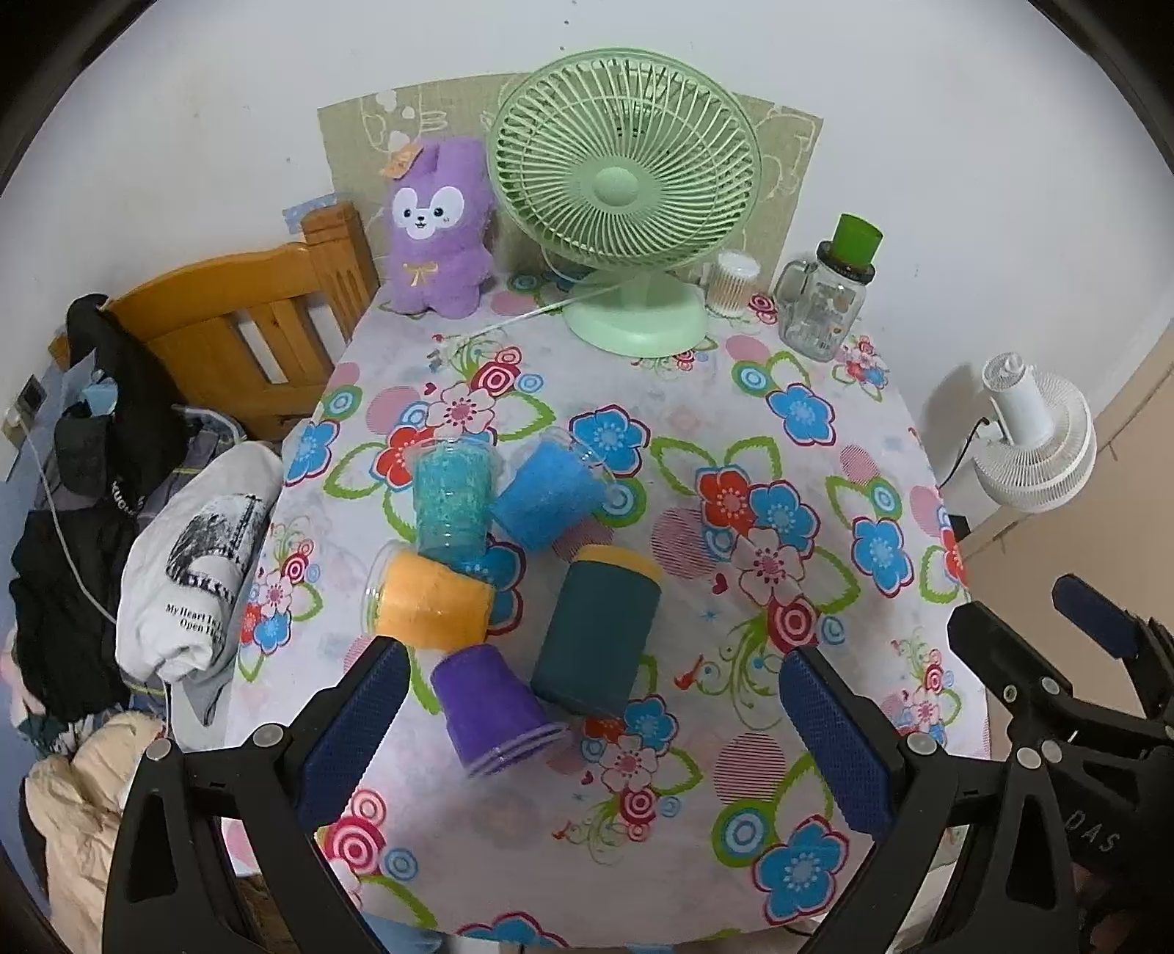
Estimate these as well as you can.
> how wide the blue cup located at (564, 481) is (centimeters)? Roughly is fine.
Around 6 cm, I'd say.
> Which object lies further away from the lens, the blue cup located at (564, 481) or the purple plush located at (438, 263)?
Farther: the purple plush
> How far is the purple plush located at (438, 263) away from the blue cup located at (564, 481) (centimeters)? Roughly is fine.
About 32 cm.
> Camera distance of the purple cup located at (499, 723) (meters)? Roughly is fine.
Its depth is about 0.24 m.
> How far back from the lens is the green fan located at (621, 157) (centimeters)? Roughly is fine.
Around 25 cm.
